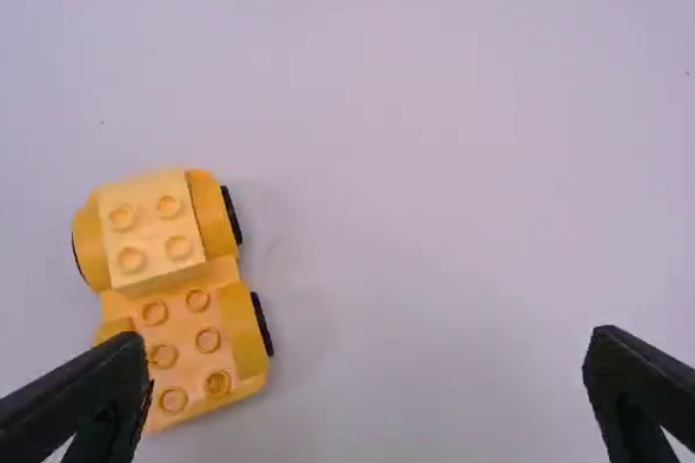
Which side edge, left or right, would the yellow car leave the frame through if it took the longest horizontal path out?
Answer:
right
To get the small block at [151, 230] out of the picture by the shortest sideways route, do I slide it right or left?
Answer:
left
